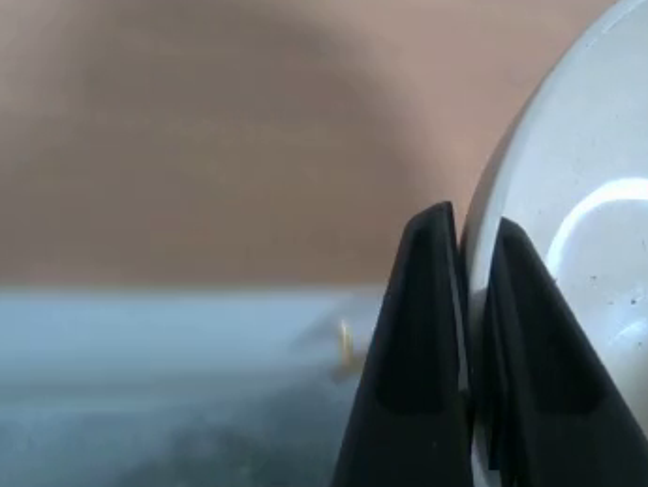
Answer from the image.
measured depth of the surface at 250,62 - 22 cm
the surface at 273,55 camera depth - 22 cm
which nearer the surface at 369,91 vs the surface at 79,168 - the surface at 79,168
